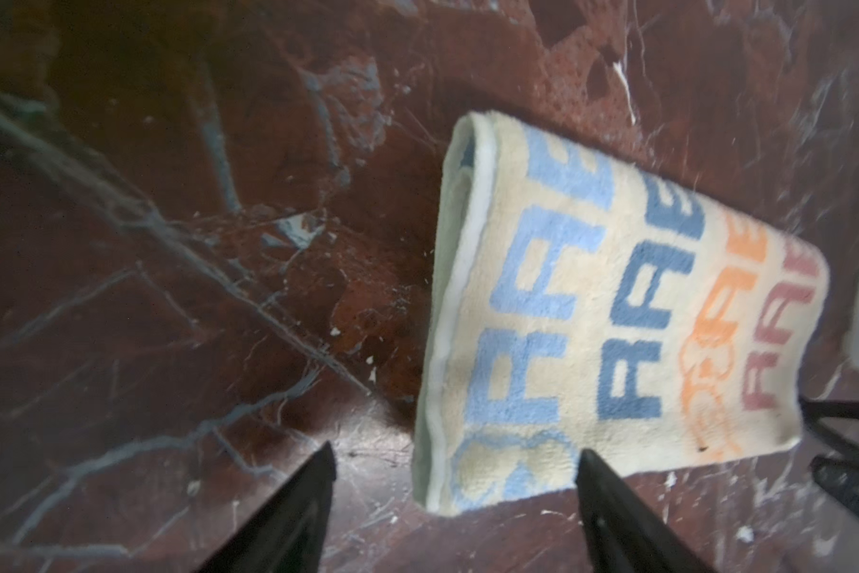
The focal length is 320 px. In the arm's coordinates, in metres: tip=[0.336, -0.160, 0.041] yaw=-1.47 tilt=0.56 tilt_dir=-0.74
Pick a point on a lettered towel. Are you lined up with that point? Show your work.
Lettered towel: pixel (629, 309)
Going straight down, the gripper lands at: (438, 453)
Error right in the picture ≈ 0.087 m
Error up in the picture ≈ 0.036 m
Picture right, in the arm's axes = (cos(yaw), sin(yaw)) = (cos(-1.47), sin(-1.47)) = (0.101, -0.995)
Picture up, in the arm's axes = (-sin(yaw), cos(yaw)) = (0.995, 0.101)
Move = error right × picture right + error up × picture up = 0.087 × (0.101, -0.995) + 0.036 × (0.995, 0.101) = (0.045, -0.083) m
Goal = tip + move = (0.336, -0.160) + (0.045, -0.083) = (0.381, -0.243) m
Length of the move = √(0.045² + (-0.083)²) = 0.094 m
Lined up (within 0.02 m)? 0.094 ≥ 0.02, so no
